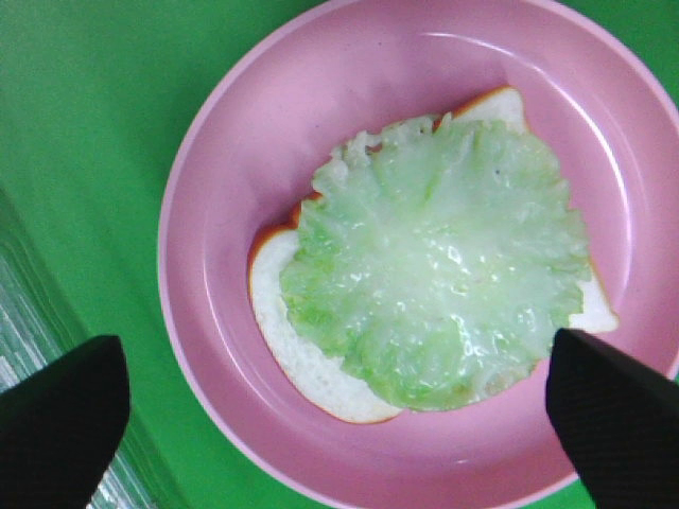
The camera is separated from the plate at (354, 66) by 20.4 centimeters.
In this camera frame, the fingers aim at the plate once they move up.
